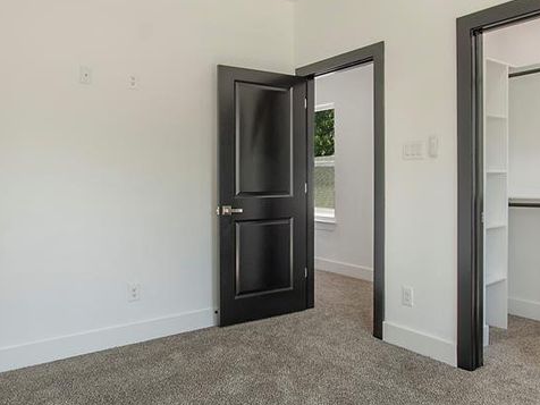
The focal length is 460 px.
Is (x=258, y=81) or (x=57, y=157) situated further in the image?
(x=258, y=81)

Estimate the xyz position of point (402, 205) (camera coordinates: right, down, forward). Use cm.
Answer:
(91, 2, 315)

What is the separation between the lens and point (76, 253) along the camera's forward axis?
10.4ft

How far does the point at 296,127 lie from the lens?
394 cm

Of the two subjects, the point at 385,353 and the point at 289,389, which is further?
the point at 385,353

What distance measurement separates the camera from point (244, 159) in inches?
146

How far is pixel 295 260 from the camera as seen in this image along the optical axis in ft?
13.0

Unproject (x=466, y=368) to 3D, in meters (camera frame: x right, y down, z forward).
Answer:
(1.17, 0.98, 2.76)

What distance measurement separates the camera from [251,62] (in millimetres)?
3857

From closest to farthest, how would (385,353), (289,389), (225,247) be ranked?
(289,389), (385,353), (225,247)

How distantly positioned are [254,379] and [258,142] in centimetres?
182

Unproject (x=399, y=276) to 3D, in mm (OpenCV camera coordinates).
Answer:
(902, 502, 3198)

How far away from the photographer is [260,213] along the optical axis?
3.77 meters

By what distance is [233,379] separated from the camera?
2721 millimetres

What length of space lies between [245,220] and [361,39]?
165 cm

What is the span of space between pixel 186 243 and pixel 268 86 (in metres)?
1.41

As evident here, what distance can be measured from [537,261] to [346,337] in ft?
5.51

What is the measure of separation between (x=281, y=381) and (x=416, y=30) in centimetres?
235

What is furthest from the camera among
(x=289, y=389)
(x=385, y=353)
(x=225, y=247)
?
(x=225, y=247)

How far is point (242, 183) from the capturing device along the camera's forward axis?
3705mm

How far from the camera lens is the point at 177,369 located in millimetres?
2893

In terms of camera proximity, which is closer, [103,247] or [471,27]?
[471,27]

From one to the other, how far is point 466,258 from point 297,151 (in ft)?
5.63
